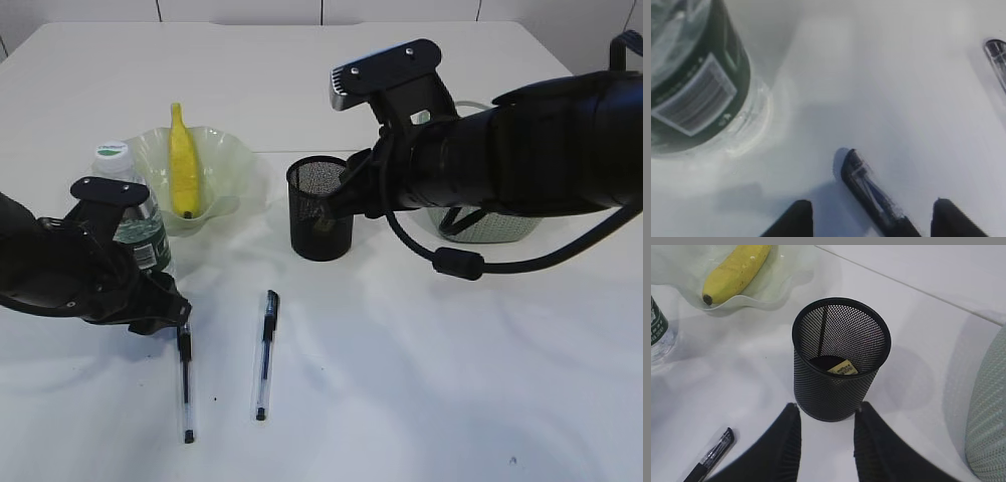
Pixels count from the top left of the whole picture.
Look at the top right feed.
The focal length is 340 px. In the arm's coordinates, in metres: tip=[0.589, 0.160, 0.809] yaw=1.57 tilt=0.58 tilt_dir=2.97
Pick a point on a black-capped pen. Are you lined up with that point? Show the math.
Black-capped pen: pixel (877, 197)
Going straight down, the gripper lands at: (862, 219)
Gap right in the image ≈ 0.006 m
Gap up in the image ≈ 0.010 m
Image right, in the arm's axes = (cos(yaw), sin(yaw)) = (cos(1.57), sin(1.57)) = (0.001, 1.000)
Image up, in the arm's axes = (-sin(yaw), cos(yaw)) = (-1.000, 0.001)
Move = gap right * image right + gap up * image up = 0.006 * (0.001, 1.000) + 0.010 * (-1.000, 0.001) = (-0.010, 0.006) m
Goal = tip + move = (0.589, 0.160) + (-0.010, 0.006) = (0.579, 0.166) m
Length of the move = sqrt((-0.010)^2 + 0.006^2) = 0.012 m
Lined up (within 0.02 m)? 0.012 < 0.02, so yes
